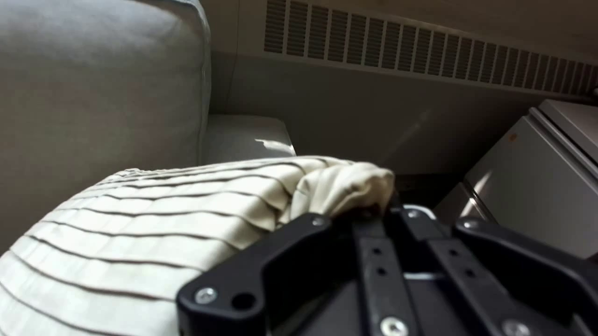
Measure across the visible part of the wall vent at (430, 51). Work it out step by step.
Real size ≈ 11.0 cm
Opposite edges: (427, 74), (434, 30)
Apparent size = √((434 − 427)² + (74 − 30)²) = 45 px
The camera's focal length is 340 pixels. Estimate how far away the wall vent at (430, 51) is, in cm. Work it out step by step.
Distance from the camera = focal length × real size ÷ apparent size = 340 × 11.0 ÷ 45 = 83.1 cm
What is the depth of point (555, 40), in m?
1.066
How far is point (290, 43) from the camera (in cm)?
73.7
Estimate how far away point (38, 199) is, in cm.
41.4
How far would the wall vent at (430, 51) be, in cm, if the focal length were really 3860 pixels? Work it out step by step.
Distance from the camera = focal length × real size ÷ apparent size = 3860 × 11.0 ÷ 45 = 943.6 cm
